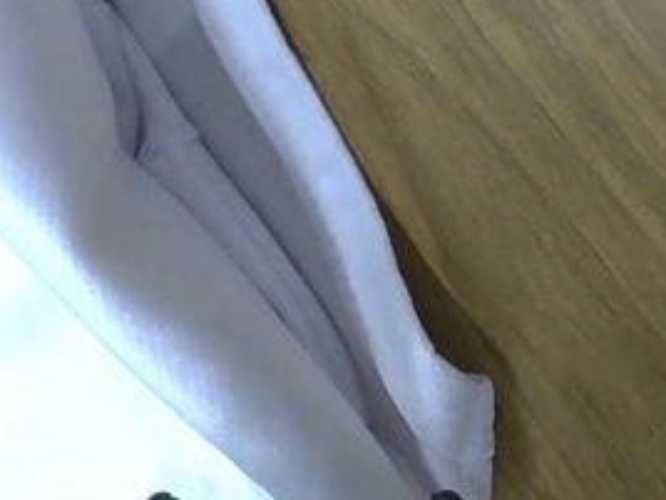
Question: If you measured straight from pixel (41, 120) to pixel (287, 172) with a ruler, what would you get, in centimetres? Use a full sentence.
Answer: Measured point to point, pixel (41, 120) and pixel (287, 172) are 4.9 centimetres apart.

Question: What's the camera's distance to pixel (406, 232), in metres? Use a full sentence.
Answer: Pixel (406, 232) sits 0.173 metres from the camera.

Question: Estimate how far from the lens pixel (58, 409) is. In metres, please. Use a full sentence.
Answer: Measured from the camera, pixel (58, 409) is 0.225 metres away.

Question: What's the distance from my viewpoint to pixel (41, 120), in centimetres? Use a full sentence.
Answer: Pixel (41, 120) sits 15.3 centimetres from the camera.

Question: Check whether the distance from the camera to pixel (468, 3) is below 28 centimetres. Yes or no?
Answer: yes

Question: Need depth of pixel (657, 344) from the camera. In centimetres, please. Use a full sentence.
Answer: The distance between the lens and pixel (657, 344) is 14.6 centimetres.

